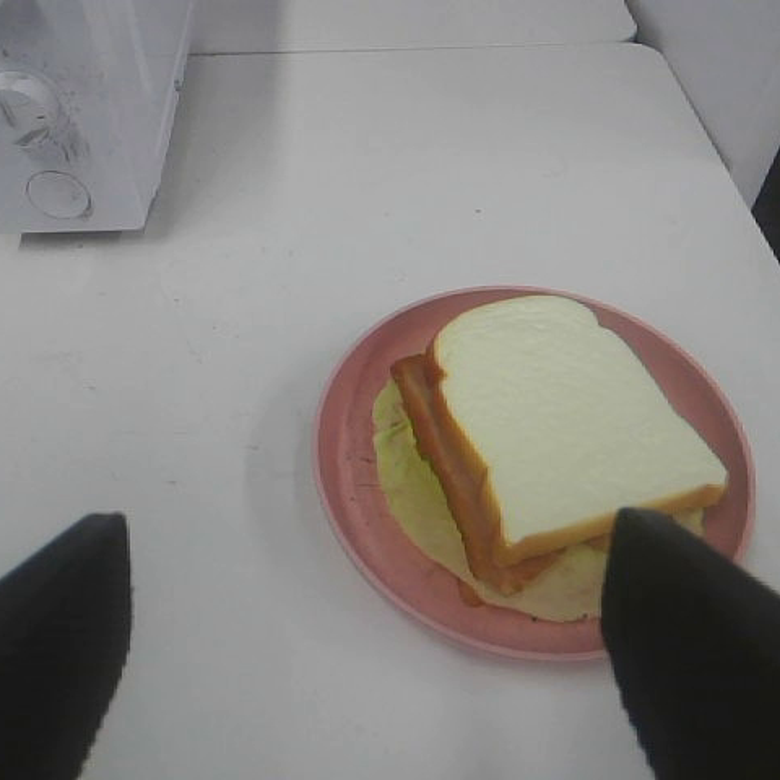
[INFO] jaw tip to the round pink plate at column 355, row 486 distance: 11 inches
